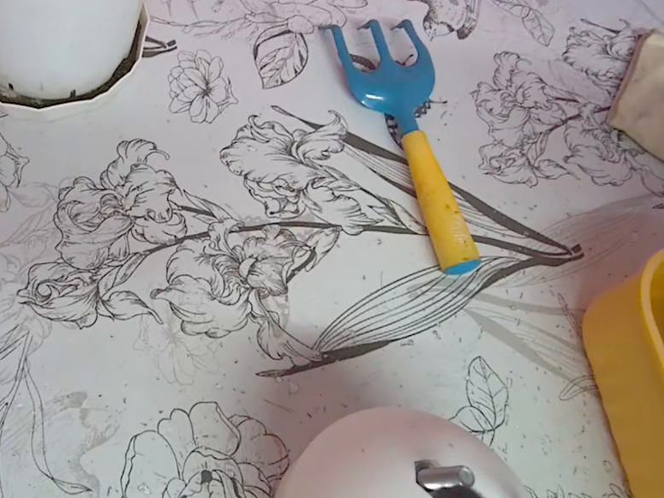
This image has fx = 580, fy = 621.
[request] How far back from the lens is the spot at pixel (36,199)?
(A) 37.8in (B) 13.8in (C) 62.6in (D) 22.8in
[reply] B
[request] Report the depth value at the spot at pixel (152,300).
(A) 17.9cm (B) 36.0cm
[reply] B
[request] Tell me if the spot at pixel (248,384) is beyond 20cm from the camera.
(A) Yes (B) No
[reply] A
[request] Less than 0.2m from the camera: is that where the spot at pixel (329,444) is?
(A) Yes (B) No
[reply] B
